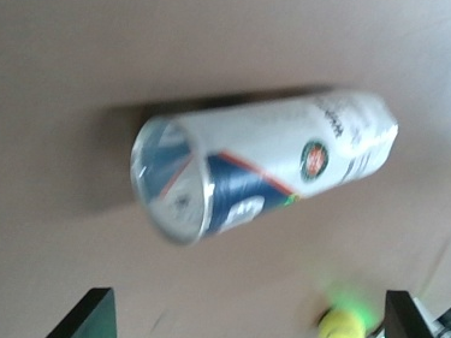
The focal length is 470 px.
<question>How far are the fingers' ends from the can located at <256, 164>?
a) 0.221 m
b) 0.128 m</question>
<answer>b) 0.128 m</answer>
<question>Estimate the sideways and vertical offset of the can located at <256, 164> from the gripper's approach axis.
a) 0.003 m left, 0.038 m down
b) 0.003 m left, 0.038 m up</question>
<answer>b) 0.003 m left, 0.038 m up</answer>
